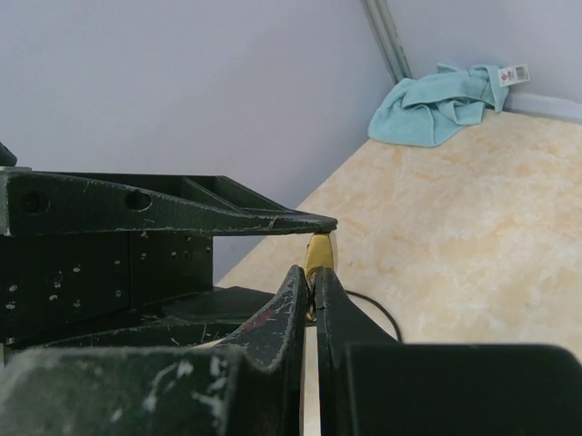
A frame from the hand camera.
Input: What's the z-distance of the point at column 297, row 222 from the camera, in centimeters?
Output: 16.6 cm.
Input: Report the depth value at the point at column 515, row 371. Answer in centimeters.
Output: 3.1 cm.
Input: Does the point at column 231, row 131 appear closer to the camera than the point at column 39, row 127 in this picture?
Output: Nope.
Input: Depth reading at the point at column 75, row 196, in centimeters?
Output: 14.7 cm.
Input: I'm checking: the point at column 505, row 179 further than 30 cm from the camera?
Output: Yep.
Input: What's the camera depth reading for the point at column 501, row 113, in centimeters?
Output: 66.1 cm.
